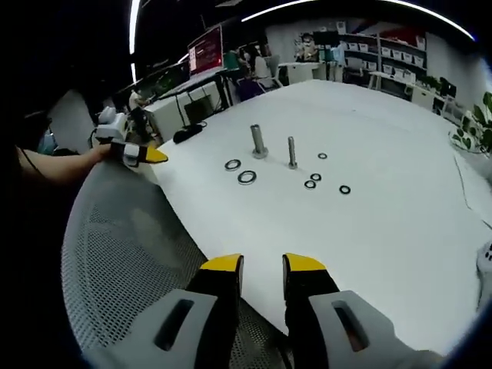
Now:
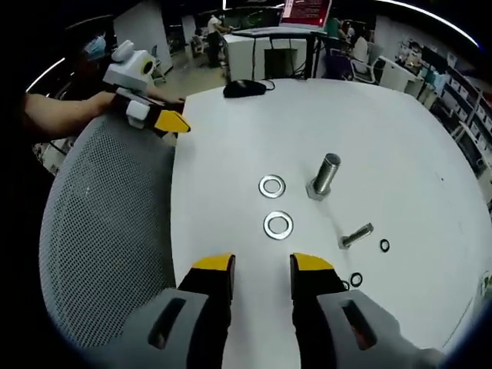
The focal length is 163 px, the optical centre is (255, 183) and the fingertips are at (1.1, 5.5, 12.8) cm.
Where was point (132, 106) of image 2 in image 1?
[127, 148]
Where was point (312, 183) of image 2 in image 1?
[254, 151]
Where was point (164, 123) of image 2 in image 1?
[151, 156]
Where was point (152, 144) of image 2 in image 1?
[143, 179]
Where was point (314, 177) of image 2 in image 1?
[255, 150]
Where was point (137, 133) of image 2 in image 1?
[130, 172]
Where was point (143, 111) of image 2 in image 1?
[136, 150]
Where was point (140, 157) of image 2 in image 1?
[138, 189]
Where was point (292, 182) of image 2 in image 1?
[243, 158]
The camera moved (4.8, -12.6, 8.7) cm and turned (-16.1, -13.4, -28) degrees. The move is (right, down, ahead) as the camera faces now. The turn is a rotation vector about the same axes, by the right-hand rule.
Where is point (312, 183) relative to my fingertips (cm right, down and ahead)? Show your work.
Same point in image 1: (254, 151)
Lens distortion: small
Corrected for the turn = (254, 151) rotated by (16.1, 13.4, 28) degrees = (323, 113)
Shift in y = 113 - 183 = -70 px
Pixels from centre = 113 - 183 = -70 px
Depth = (focal length * move down - pixels from centre * move ahead) / shift = (163 * (-12.6) - (-70) * 8.7) / (-70) = (-2053.8 - (-609)) / (-70) = -1444.8 / (-70) = 20.6 cm
Right of the camera: about 7.5 cm
Down from the camera: about -0.1 cm
From the fingertips = (right, down, depth) - fingertips = (7.5, -0.1, 20.6) - (1.1, 5.5, 12.8) = (6.4, -5.6, 7.8) cm
If I closed now, would that point be between the fingertips? no
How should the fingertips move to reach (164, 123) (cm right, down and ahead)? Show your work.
Same point in image 1: (151, 156)
Lens distortion: significant, but it mostly cancels in the depth
Corrected for the turn = (151, 156) rotated by (16.1, 13.4, 28) degrees = (223, 73)
Shift in x = 223 - 164 = 59 px
Pixels from centre = 223 - 255 = -32 px
Depth = (focal length * move right - pixels from centre * move ahead) / shift = (163 * 4.8 - (-32) * 8.7) / 59 = (782.4 - (-278.4)) / 59 = 1060.8 / 59 = 18.0 cm
Right of the camera: about -12.1 cm
Down from the camera: about -8.0 cm
From the fingertips = (right, down, depth) - fingertips = (-12.1, -8.0, 18.0) - (1.1, 5.5, 12.8) = (-13.2, -13.5, 5.2) cm
If I closed now, would that point be between the fingertips? no
